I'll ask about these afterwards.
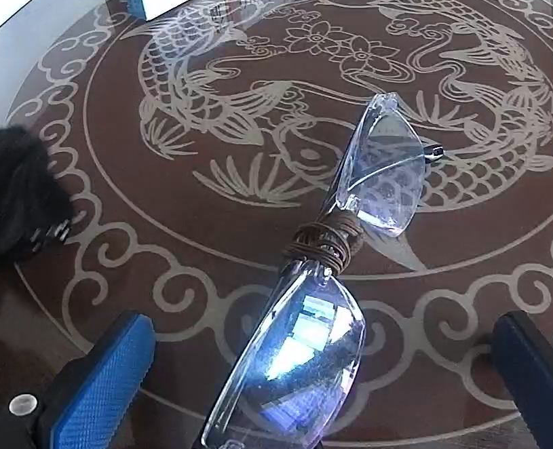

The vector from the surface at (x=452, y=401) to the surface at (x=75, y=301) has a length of 0.139m.
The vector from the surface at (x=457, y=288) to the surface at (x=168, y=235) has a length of 0.110m.
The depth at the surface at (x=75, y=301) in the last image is 0.148m.
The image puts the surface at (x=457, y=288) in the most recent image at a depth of 0.137m.
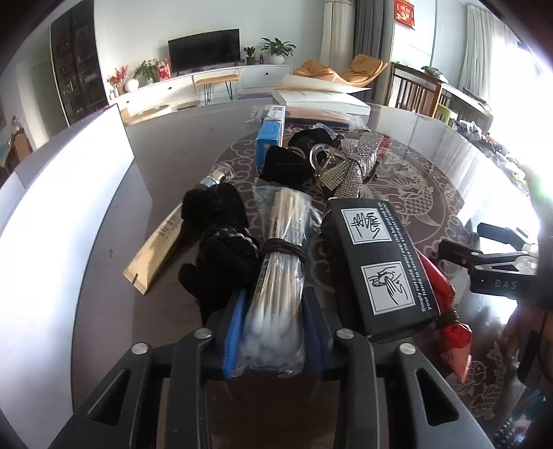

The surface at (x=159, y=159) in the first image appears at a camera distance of 0.183m.
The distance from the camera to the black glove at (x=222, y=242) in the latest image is 0.119m.
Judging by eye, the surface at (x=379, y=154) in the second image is 0.281m from the camera.
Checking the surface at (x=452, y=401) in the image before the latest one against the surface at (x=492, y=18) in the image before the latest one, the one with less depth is the surface at (x=452, y=401) in the image before the latest one.
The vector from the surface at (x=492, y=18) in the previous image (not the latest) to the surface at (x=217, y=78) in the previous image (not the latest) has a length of 0.189m.
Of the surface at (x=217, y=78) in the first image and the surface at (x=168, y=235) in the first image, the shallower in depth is the surface at (x=168, y=235) in the first image.
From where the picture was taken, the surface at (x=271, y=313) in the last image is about 0.095m away.
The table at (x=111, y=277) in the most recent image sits 0.155m from the camera.
